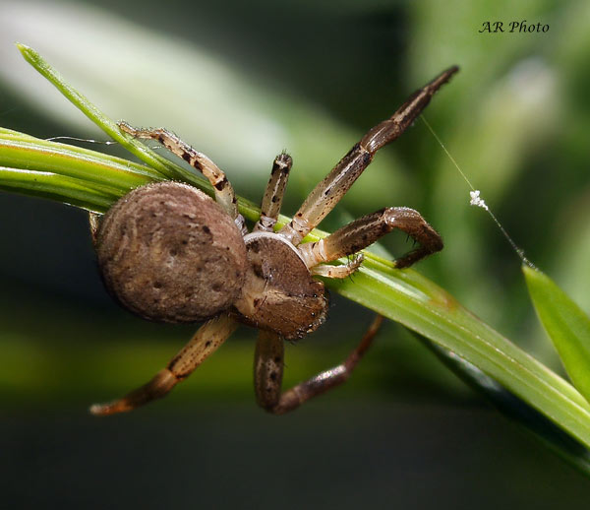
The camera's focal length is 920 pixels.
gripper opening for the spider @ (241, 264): 0.3 in.
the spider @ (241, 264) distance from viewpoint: 1.1 in.
